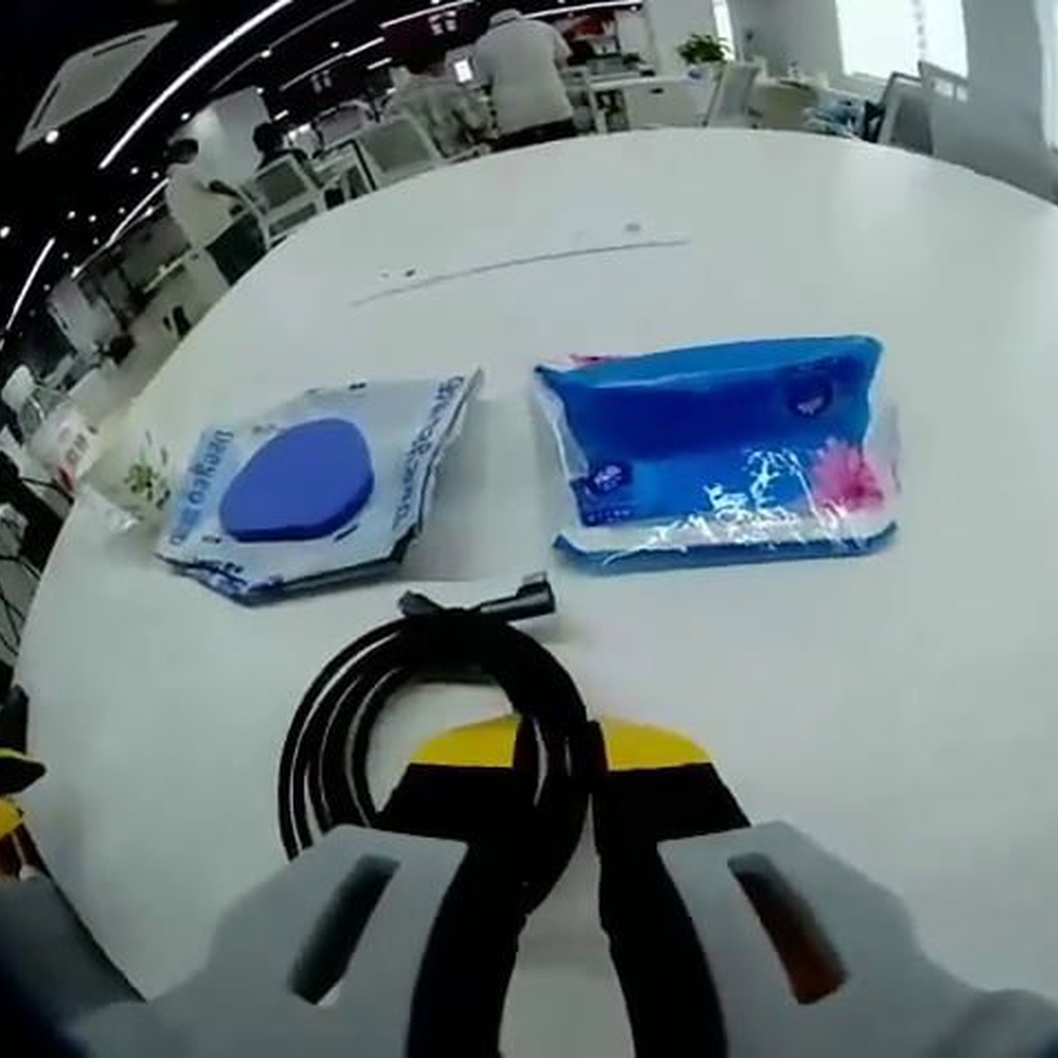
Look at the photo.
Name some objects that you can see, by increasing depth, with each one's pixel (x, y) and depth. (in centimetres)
- blue tissue pack: [759, 448], 16.1 cm
- wet wipes pack: [325, 486], 20.3 cm
- white office chair: [397, 148], 158.4 cm
- white office chair: [283, 195], 182.3 cm

